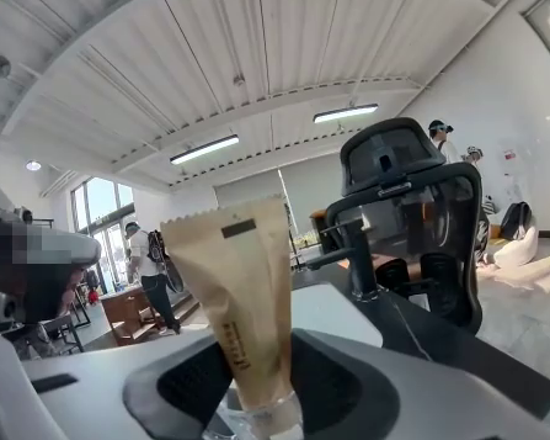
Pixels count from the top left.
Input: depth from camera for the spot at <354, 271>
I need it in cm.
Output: Close to 40.7 cm.
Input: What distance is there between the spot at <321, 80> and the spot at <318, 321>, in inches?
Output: About 122.8 in, straight-line.
